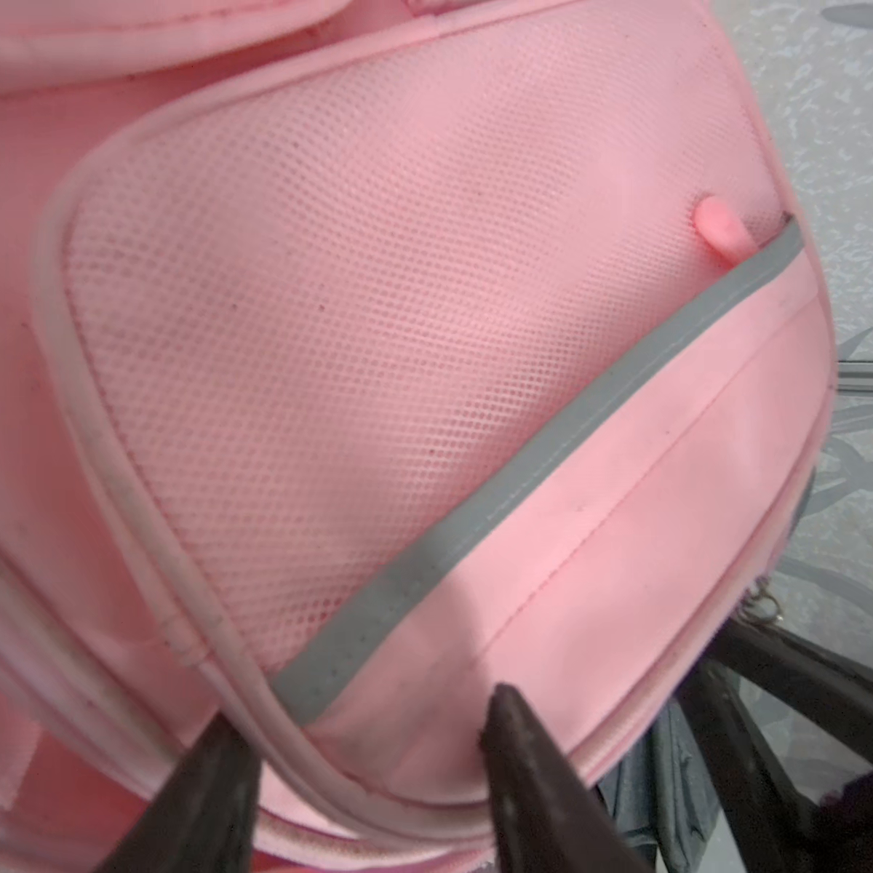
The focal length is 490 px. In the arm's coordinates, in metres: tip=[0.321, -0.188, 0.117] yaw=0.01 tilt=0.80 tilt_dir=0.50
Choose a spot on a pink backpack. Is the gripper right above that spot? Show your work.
Pink backpack: pixel (254, 359)
Spot straight below the gripper: (375, 710)
Gap right in the picture ≈ -0.017 m
Gap up in the picture ≈ 0.063 m
Picture right, in the arm's axes = (cos(yaw), sin(yaw)) = (cos(0.01), sin(0.01)) = (1.000, 0.010)
Picture up, in the arm's axes = (-sin(yaw), cos(yaw)) = (-0.010, 1.000)
Move = gap right * picture right + gap up * picture up = -0.017 * (1.000, 0.010) + 0.063 * (-0.010, 1.000) = (-0.018, 0.063) m
Target = tip + move = (0.321, -0.188) + (-0.018, 0.063) = (0.303, -0.125) m
Length of the move = sqrt((-0.018)^2 + 0.063^2) = 0.066 m
Lined up (within 0.02 m)? 0.066 >= 0.02, so no
